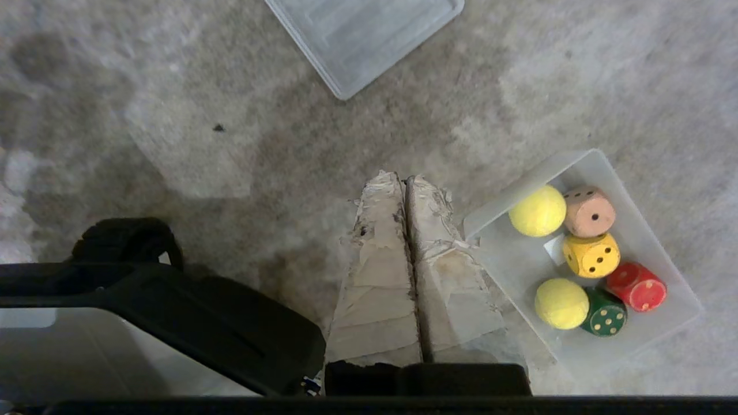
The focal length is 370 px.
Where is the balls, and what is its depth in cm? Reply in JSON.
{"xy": [538, 211], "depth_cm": 42.4}
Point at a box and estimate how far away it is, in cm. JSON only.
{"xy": [646, 335], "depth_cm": 46.0}
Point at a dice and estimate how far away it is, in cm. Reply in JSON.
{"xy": [591, 255], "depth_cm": 44.2}
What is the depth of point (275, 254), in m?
0.517
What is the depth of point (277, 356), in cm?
35.4
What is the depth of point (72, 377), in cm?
29.0
